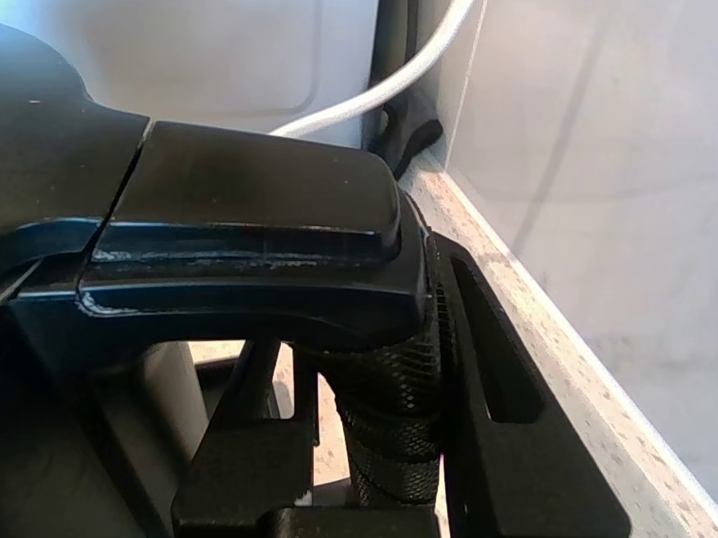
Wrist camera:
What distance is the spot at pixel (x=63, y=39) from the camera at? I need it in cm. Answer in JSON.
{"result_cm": 29.3}

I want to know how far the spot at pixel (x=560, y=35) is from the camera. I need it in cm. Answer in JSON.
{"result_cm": 25.0}

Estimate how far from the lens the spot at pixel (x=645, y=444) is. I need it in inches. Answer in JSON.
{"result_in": 8.7}

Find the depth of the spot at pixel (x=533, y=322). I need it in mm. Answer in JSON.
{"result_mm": 274}

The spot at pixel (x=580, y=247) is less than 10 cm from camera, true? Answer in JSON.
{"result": false}

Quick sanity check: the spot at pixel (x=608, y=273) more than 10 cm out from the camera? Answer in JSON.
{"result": true}

